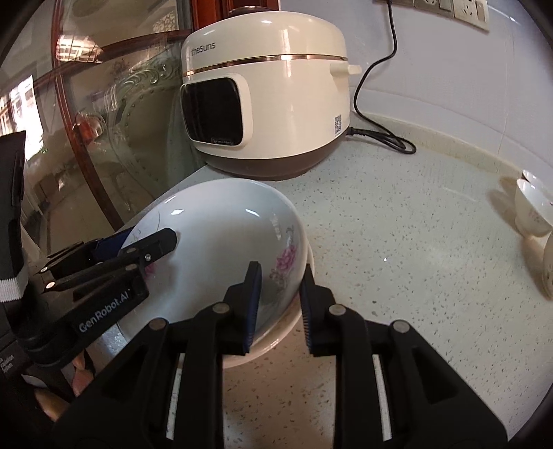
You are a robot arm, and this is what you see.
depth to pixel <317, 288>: 9.4 centimetres.
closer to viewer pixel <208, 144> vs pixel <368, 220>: Pixel <368, 220>.
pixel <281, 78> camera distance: 18.3 centimetres.
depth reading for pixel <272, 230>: 15.9 centimetres.
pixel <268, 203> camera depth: 16.4 centimetres.
